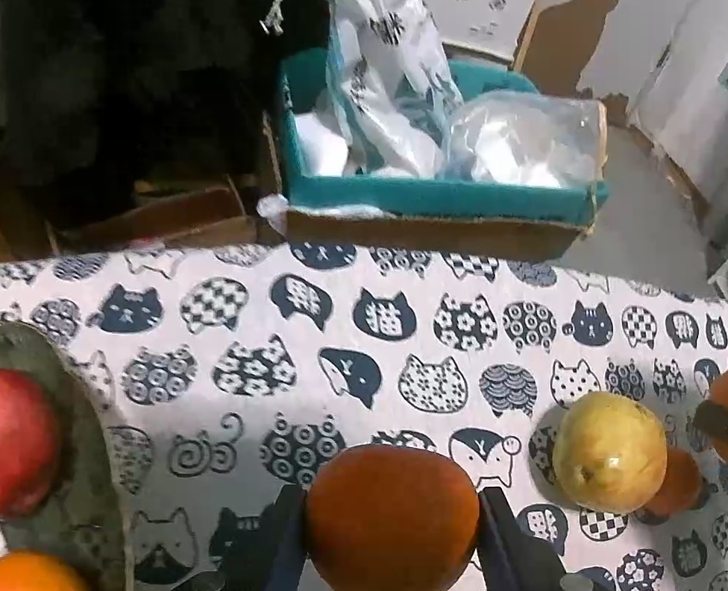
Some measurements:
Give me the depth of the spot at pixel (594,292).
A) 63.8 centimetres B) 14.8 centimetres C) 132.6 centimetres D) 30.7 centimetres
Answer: D
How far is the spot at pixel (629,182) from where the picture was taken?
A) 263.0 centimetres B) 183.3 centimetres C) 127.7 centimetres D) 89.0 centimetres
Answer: C
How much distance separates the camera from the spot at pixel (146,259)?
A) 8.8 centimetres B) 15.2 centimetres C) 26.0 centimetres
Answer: C
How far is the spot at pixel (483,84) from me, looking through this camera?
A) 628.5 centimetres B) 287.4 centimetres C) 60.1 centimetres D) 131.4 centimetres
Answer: C
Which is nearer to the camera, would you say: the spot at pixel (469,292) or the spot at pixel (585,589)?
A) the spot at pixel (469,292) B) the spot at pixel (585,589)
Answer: B
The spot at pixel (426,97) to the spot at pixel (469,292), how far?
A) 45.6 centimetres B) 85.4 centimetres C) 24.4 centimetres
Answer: C
